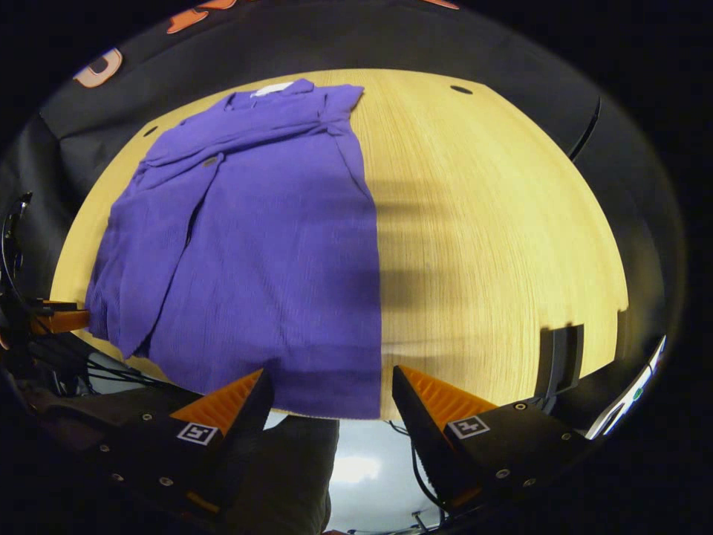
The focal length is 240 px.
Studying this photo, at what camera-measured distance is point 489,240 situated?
0.192 m

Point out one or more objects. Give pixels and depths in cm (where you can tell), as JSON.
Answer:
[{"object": "garment", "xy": [263, 245], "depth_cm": 18.6}, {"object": "dark block", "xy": [560, 360]}]

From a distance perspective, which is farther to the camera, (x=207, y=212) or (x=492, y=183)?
(x=492, y=183)

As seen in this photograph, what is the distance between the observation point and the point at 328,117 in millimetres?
266

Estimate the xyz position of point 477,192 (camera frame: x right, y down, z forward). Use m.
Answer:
(0.127, -0.087, 0.214)

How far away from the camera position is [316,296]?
172 millimetres

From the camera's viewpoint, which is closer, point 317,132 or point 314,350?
point 314,350

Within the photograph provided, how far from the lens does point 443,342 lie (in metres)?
0.163

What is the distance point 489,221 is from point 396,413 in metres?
0.202

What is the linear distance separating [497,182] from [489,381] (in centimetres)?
22.6

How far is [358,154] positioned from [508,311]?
223mm

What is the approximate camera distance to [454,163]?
23.1cm

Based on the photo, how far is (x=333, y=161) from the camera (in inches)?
8.88

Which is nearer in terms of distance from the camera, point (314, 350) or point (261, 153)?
point (314, 350)

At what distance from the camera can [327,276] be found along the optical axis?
0.585 ft

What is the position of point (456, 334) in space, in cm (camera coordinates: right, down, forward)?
(7.8, 5.7, 16.5)

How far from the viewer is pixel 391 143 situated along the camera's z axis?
0.808ft

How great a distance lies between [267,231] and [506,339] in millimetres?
227
